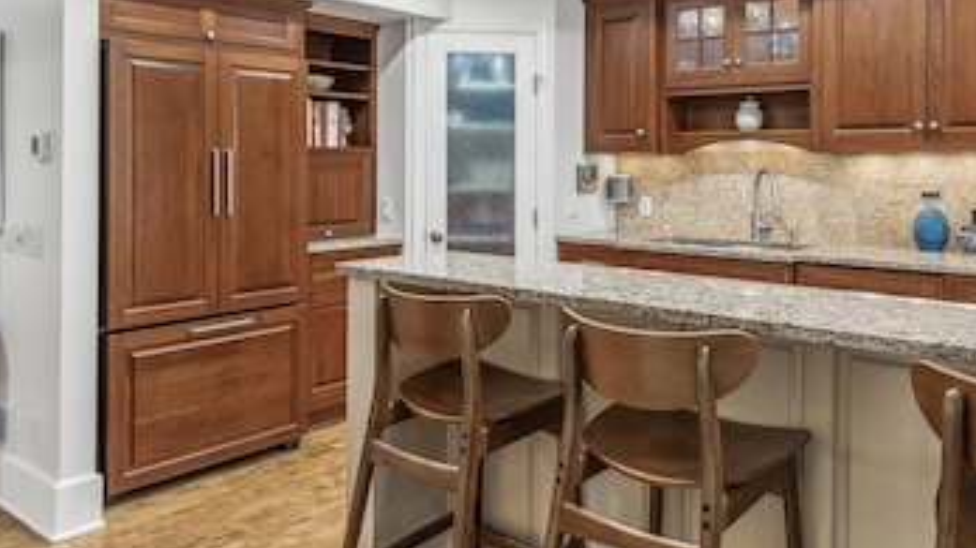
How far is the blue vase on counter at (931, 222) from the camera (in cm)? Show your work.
Endpoints: (931, 191), (931, 254)
Physical span ≈ 30.9 cm
Span in the image = 254 - 191 = 63 px
Focal length ≈ 880 px
Depth = focal length · physical span / span in the image = 880 · 30.9 / 63 = 431.6 cm
